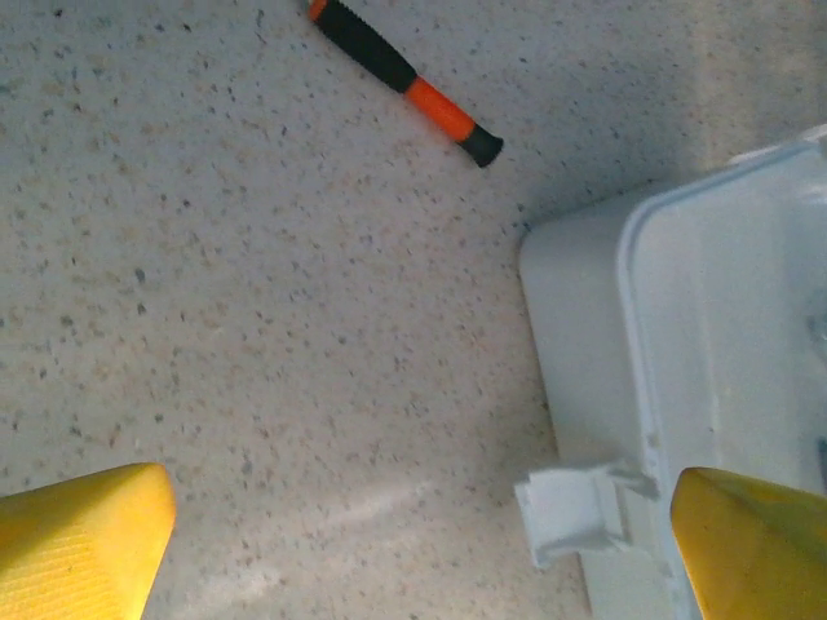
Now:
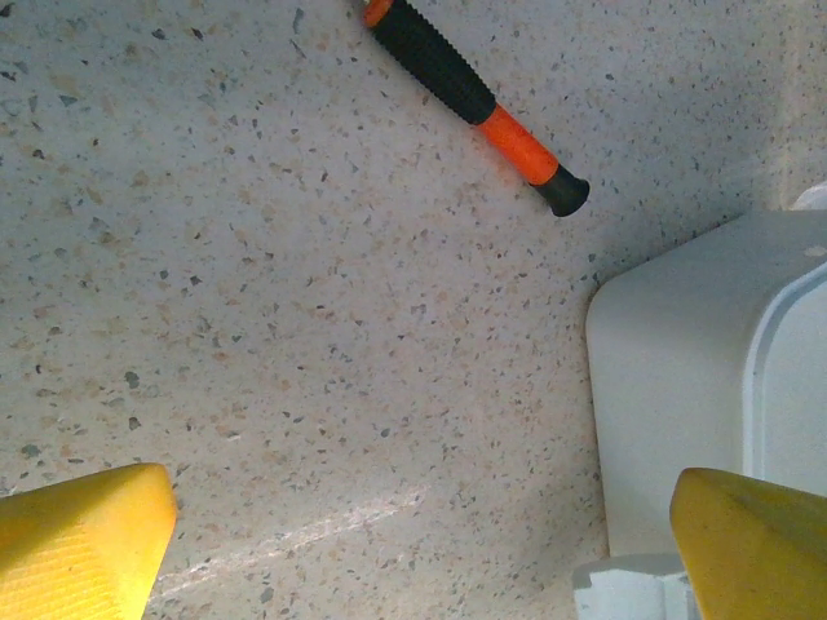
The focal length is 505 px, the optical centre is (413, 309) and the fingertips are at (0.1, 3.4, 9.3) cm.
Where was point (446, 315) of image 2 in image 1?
[390, 246]
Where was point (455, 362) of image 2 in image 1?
[401, 286]
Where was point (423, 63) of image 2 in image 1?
[357, 47]
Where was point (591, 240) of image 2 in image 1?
[518, 193]
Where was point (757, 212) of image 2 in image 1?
[683, 177]
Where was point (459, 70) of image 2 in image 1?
[386, 52]
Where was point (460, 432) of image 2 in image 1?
[409, 347]
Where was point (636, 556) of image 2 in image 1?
[576, 461]
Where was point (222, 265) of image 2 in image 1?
[207, 193]
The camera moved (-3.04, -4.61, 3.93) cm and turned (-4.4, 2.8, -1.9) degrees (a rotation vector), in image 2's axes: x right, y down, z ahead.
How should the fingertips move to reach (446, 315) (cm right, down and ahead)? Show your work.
In image 1: (390, 246)
Lens distortion: small
With the camera's turn undone = (390, 246) rotated by (4.4, -2.8, 1.9) degrees = (368, 205)
Parallax in y = 205 - 315 = -110 px
Pixels from centre = 205 - 309 = -104 px
Depth = (focal length × move down - pixels from centre × move ahead) / parallax = (505 × (-4.61) - (-104) × 3.93) / (-110) = (-2328.05 - (-408.72)) / (-110) = -1919.33 / (-110) = 17.4 cm
Right of the camera = (x - centre x) × depth / focal length = (446 - 413) × 17.4 / 505 = 1.1 cm
Down from the camera = (y - centre y) × depth / focal length = (315 - 309) × 17.4 / 505 = 0.2 cm
Offset = (right, down, depth) - fingertips = (1.1, 0.2, 17.4) - (0.1, 3.4, 9.3) = (1.0, -3.2, 8.1) cm
Between the fingers? no
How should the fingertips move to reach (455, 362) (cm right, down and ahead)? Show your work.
In image 1: (401, 286)
Lens distortion: small
With the camera's turn undone = (401, 286) rotated by (4.4, -2.8, 1.9) degrees = (378, 246)
Parallax in y = 246 - 362 = -116 px
Pixels from centre = 246 - 309 = -63 px
Depth = (focal length × move down - pixels from centre × move ahead) / parallax = (505 × (-4.61) - (-63) × 3.93) / (-116) = (-2328.05 - (-247.59)) / (-116) = -2080.46 / (-116) = 17.9 cm
Right of the camera = (x - centre x) × depth / focal length = (455 - 413) × 17.9 / 505 = 1.5 cm
Down from the camera = (y - centre y) × depth / focal length = (362 - 309) × 17.9 / 505 = 1.9 cm
Offset = (right, down, depth) - fingertips = (1.5, 1.9, 17.9) - (0.1, 3.4, 9.3) = (1.4, -1.5, 8.6) cm
Between the fingers? no
